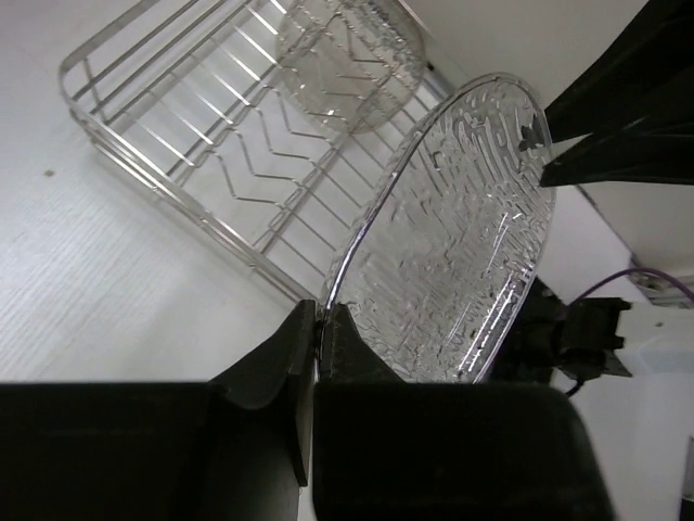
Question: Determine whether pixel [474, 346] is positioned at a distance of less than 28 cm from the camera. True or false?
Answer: true

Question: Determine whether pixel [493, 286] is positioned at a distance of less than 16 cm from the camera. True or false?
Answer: false

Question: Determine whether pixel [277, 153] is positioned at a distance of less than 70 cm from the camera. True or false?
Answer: true

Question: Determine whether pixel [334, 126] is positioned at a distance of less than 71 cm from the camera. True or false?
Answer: true

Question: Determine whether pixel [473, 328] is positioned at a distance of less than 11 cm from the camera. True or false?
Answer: false

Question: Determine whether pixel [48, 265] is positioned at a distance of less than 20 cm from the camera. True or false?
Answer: false

